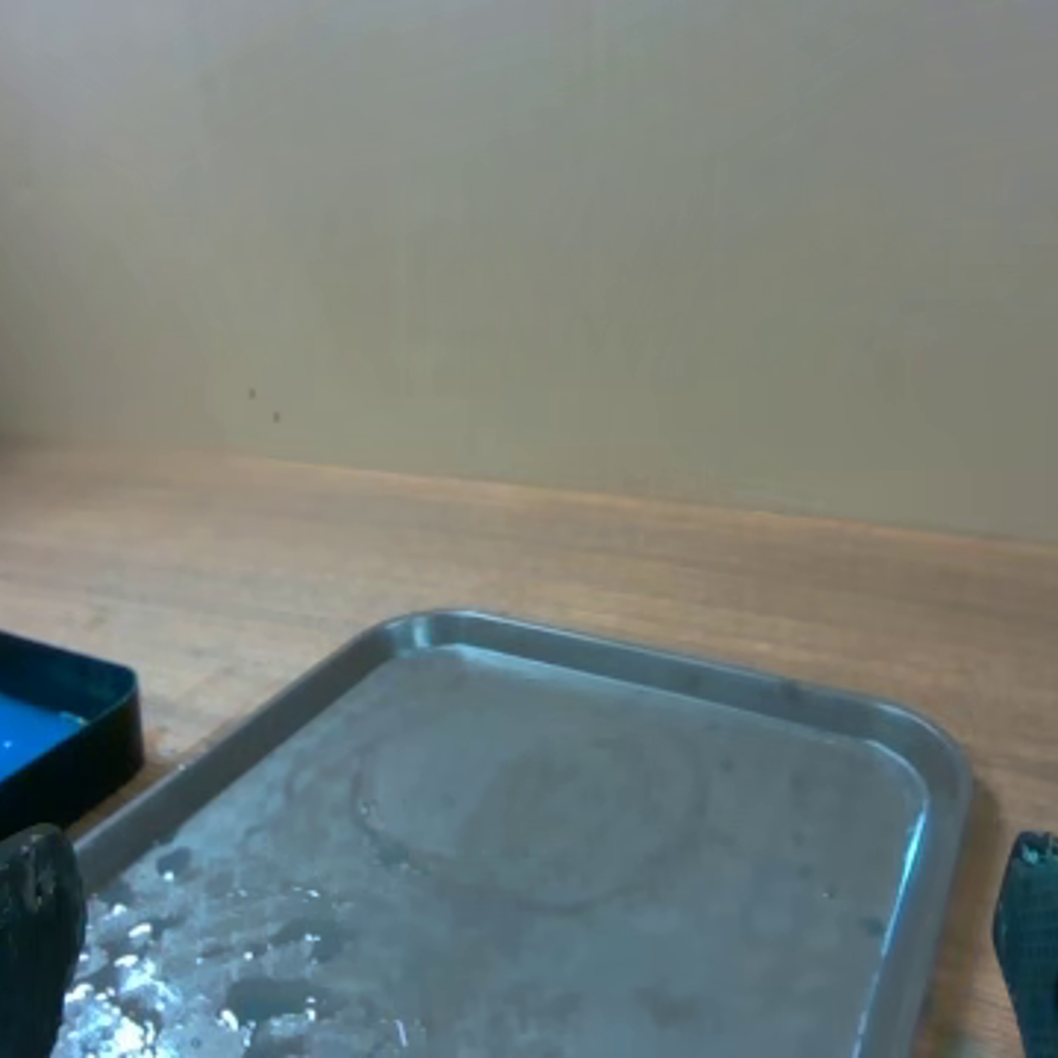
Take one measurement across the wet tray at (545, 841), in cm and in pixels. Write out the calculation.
Real size ≈ 33.0 cm
Edges: (96, 832), (960, 835)
Size in the image = √((960 - 96)² + (835 - 832)²) = 864 px
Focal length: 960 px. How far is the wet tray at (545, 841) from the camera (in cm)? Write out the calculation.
Depth = focal length · real size / size in the image = 960 · 33.0 / 864 = 36.7 cm
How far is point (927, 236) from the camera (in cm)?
53.1
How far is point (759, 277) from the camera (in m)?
0.582
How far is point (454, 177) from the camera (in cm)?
64.3
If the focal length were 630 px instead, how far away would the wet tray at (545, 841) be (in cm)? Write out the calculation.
Depth = focal length · real size / size in the image = 630 · 33.0 / 864 = 24.1 cm
